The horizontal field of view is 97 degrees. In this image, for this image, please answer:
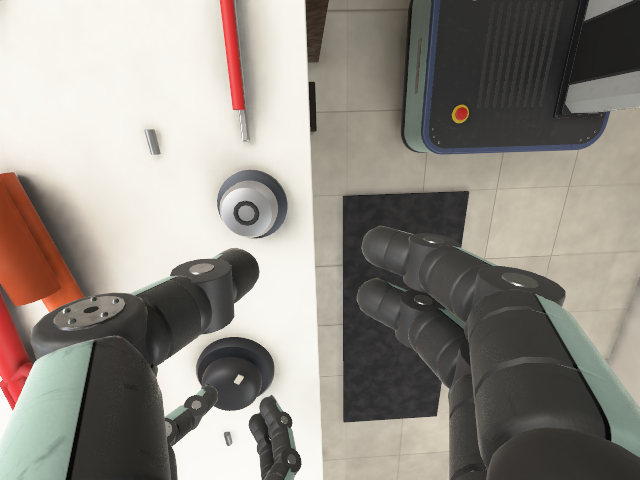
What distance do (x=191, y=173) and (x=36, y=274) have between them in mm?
185

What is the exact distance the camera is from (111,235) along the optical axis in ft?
1.119

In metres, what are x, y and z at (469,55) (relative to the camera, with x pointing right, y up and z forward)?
(0.394, 0.486, 0.752)

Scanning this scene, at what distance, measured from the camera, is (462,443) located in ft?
0.247

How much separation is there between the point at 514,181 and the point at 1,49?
1382 mm

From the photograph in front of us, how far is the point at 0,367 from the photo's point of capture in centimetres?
35.8

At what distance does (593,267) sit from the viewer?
128.4 centimetres

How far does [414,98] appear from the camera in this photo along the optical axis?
0.864 m

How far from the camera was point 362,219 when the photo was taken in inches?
44.88

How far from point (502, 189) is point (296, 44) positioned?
114.3 cm

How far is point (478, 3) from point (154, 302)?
982mm

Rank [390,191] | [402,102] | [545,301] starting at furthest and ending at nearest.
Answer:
[390,191], [402,102], [545,301]

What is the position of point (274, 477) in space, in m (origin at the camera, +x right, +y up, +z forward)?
(-0.042, -0.220, 0.265)

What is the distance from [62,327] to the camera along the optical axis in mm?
76

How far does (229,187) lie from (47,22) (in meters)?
0.220

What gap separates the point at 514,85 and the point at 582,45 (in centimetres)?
16.6

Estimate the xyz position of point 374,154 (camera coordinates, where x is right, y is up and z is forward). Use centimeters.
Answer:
(20.5, 32.2, 107.6)

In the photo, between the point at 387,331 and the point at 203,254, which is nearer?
the point at 203,254

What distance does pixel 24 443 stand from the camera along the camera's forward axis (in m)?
0.050

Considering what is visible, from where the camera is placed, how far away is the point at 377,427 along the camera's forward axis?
5.089 ft

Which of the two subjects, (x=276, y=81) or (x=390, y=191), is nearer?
(x=276, y=81)

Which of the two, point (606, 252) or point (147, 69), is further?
point (606, 252)

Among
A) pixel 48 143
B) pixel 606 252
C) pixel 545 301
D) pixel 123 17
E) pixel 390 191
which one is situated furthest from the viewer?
pixel 606 252
